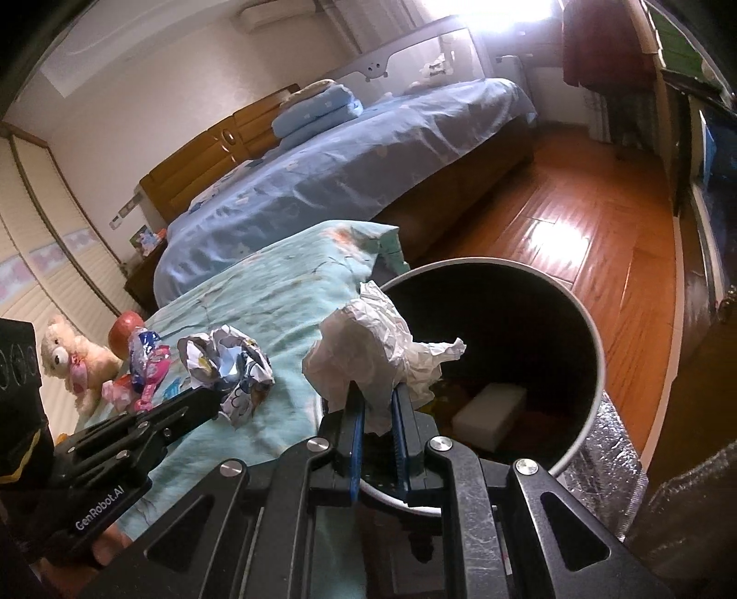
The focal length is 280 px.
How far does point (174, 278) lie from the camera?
50.9cm

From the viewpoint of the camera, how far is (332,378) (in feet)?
0.382

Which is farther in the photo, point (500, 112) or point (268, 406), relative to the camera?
point (500, 112)

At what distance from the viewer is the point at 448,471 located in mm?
68

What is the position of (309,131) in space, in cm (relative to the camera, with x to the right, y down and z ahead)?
(-38.7, -111.5, 142.2)

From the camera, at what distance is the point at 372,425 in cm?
11.8

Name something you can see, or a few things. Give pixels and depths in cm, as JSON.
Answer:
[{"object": "crumpled white paper", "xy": [369, 355], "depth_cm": 10.3}, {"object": "trash bin", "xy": [594, 350], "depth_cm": 13.6}]

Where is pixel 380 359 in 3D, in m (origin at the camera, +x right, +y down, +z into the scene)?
(0.002, 0.016, 0.103)

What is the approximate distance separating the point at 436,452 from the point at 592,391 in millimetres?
122

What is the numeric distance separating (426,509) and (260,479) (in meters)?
0.095

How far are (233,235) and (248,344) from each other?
1.617 feet

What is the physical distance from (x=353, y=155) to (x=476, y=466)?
74.4 cm

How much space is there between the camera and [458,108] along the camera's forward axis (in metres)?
0.798

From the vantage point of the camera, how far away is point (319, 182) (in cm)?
62.0

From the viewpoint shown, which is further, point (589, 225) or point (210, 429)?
point (589, 225)

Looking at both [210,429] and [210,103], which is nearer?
[210,429]

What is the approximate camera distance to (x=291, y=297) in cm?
26.8

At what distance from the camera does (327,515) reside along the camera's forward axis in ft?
0.453
